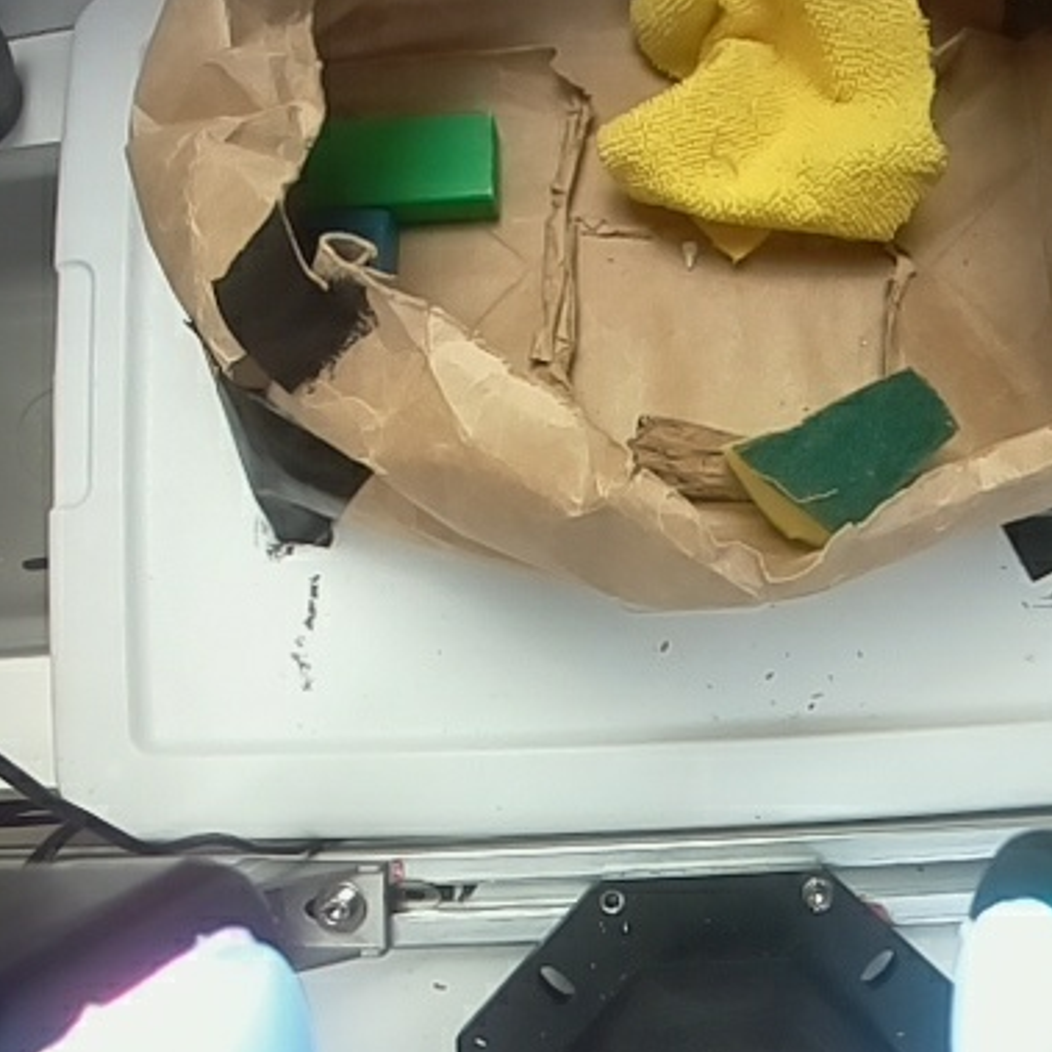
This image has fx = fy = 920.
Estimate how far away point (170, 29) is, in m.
0.20
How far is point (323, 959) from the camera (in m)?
0.28
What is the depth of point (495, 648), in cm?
28.9
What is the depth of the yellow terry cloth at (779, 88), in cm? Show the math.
Physical size: about 8.6 cm
Endpoints: (634, 108), (931, 68)
Size in the image = sqrt((931 - 634)^2 + (108 - 68)^2) = 300 px
Depth = focal length * physical size / size in the image = 920 * 8.6 / 300 = 26.4 cm
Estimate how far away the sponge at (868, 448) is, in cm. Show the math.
Physical size: about 6.0 cm
Endpoints: (757, 504), (948, 409)
Size in the image = sqrt((948 - 757)^2 + (504 - 409)^2) = 213 px
Depth = focal length * physical size / size in the image = 920 * 6.0 / 213 = 25.9 cm
